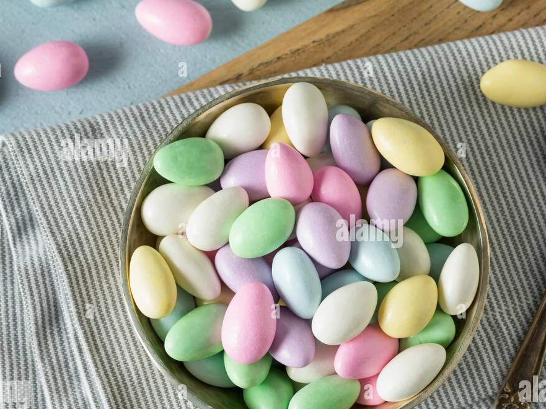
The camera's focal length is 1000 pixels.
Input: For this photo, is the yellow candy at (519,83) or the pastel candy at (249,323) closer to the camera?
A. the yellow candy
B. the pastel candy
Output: B. the pastel candy
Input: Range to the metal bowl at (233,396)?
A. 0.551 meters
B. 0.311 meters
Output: B. 0.311 meters
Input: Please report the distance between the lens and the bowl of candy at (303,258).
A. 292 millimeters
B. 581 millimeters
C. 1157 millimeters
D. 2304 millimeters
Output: A. 292 millimeters
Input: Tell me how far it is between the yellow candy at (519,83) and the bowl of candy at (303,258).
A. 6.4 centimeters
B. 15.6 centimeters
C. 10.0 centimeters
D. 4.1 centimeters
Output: C. 10.0 centimeters
